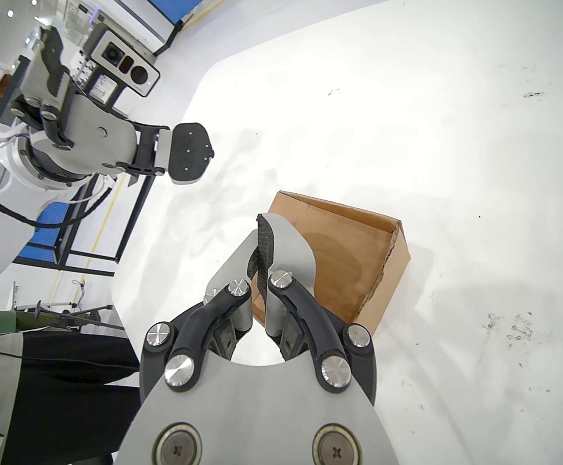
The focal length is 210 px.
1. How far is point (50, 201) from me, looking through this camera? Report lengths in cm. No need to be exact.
23 centimeters.
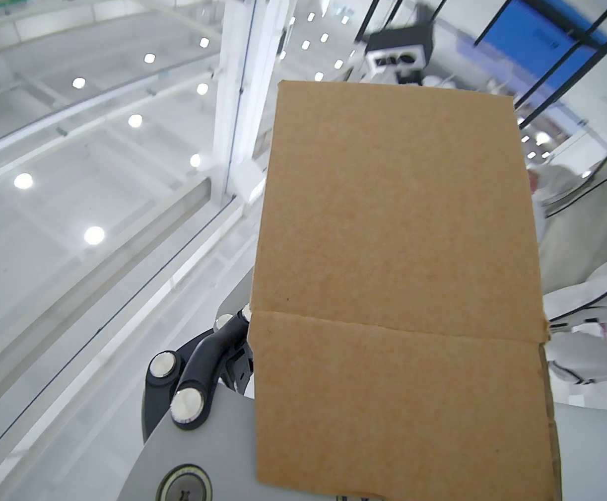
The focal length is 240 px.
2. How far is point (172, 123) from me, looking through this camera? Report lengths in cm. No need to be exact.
371 centimeters.
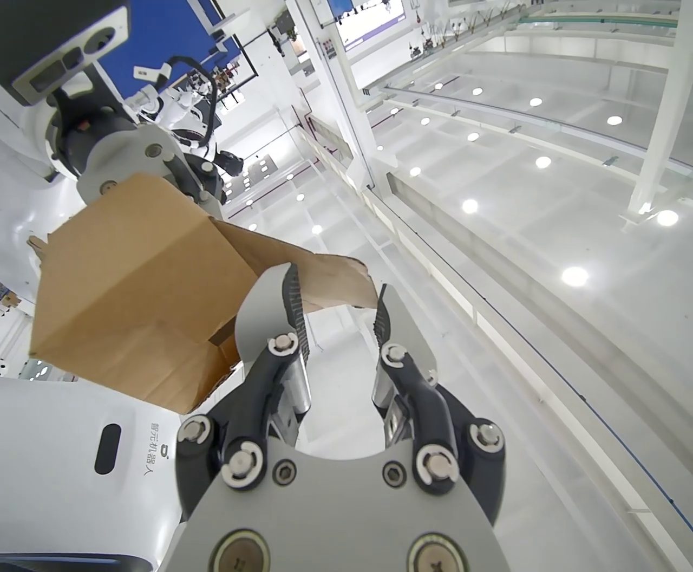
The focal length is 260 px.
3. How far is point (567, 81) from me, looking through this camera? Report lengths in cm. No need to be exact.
425 centimeters.
